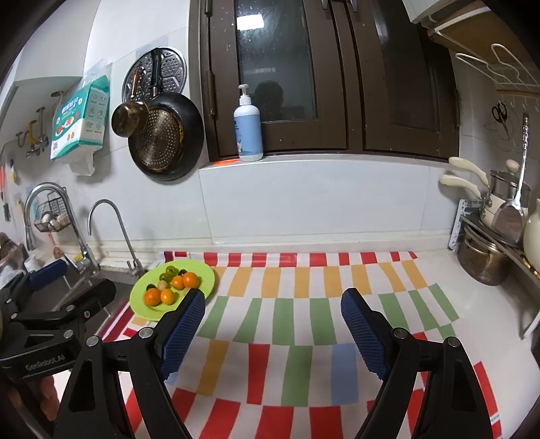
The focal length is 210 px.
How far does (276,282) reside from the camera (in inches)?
18.07

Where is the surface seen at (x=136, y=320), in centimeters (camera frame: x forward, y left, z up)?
(35.1, 29.7, -19.2)

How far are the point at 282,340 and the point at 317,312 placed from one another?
0.296ft

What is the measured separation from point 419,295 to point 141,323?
596 mm

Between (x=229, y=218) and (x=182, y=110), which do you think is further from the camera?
(x=229, y=218)

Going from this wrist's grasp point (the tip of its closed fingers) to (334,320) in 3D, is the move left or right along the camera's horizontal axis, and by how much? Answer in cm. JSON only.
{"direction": "right", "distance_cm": 11.0}

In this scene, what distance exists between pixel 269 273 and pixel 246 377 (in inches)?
10.49

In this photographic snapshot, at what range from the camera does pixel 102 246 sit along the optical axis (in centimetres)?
60.4

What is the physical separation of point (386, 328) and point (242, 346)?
0.295m

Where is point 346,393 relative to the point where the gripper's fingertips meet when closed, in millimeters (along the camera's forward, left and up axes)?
(83, -101, -188)

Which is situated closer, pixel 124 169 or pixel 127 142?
pixel 127 142

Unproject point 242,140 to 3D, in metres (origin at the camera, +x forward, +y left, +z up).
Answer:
(0.438, 0.070, 0.209)

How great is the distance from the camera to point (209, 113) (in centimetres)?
45.4

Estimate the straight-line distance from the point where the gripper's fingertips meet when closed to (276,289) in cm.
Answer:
31.9

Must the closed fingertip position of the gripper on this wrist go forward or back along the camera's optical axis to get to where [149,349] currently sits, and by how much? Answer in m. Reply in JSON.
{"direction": "back", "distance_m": 0.067}

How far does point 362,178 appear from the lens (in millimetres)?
446

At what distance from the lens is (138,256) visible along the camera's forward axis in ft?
1.913

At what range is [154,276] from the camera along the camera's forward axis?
47.7 cm

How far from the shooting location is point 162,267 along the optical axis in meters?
0.504

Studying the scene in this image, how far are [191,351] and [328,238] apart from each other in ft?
1.334

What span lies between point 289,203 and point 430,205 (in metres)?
0.398

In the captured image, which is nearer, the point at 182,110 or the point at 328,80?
the point at 182,110

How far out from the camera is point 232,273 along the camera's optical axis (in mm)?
504

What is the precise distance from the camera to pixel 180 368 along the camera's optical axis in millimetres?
261

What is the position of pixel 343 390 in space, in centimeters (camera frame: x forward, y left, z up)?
(21.7, -9.8, -22.2)
